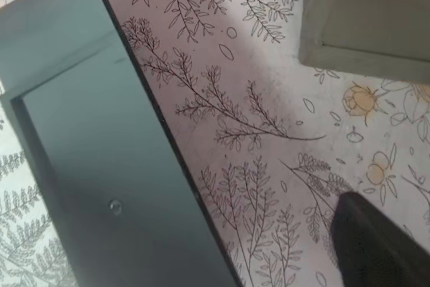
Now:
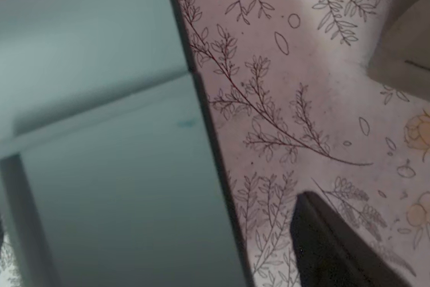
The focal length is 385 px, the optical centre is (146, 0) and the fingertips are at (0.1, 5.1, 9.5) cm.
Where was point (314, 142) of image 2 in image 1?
[272, 127]
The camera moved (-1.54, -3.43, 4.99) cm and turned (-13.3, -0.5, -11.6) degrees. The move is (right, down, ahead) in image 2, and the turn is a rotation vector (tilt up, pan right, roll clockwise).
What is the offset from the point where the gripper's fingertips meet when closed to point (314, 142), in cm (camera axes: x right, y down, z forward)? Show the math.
Match in image 1: (272, 127)
Lens distortion: small
Without the rotation = (272, 127) rotated by (13.3, 0.5, 11.6) degrees = (251, 56)
Shift in y = 56 − 142 = -86 px
Pixels from centre = 56 − 0 = 56 px
Depth = (focal length × move down − pixels from centre × move ahead) / shift = (385 × (-3.43) − 56 × 4.99) / (-86) = (-1320.55 − 279.44) / (-86) = -1599.99 / (-86) = 18.6 cm
Right of the camera ≈ 8.1 cm
Down from the camera ≈ 6.4 cm
From the fingertips = (right, down, depth) − fingertips = (8.1, 6.4, 18.6) − (0.1, 5.1, 9.5) = (8.0, 1.3, 9.1) cm
Between the fingers? no
